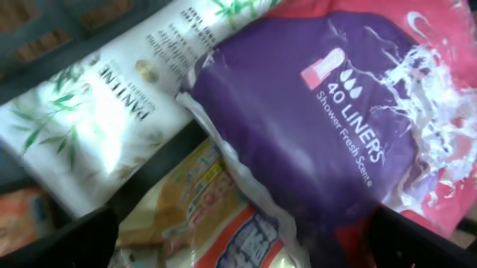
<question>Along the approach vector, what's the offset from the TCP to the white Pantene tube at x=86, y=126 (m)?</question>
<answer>0.041 meters</answer>
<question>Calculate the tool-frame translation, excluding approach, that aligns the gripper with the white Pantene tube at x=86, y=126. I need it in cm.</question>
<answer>7.7 centimeters left, 2.2 centimeters up</answer>
